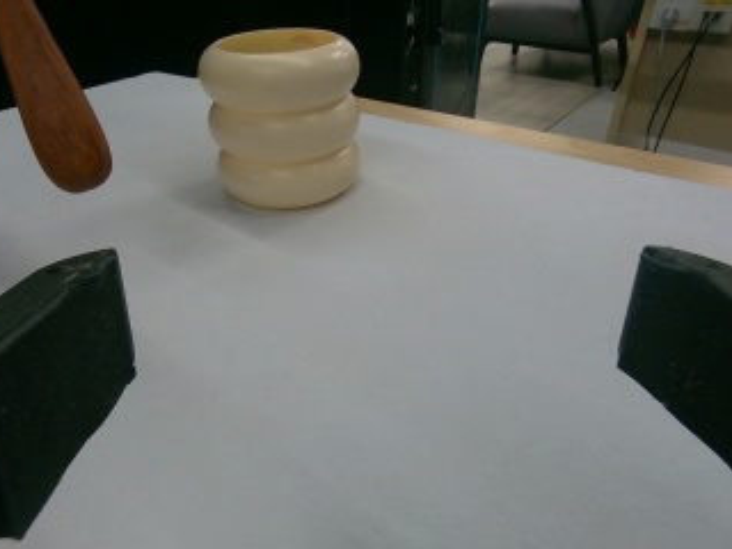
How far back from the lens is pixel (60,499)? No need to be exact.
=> about 17 centimetres
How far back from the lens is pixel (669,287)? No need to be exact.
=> about 8 centimetres
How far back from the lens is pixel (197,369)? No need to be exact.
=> about 22 centimetres
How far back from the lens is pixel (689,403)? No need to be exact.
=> about 8 centimetres
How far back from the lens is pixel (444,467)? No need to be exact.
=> about 18 centimetres
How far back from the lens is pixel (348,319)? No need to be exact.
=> about 25 centimetres
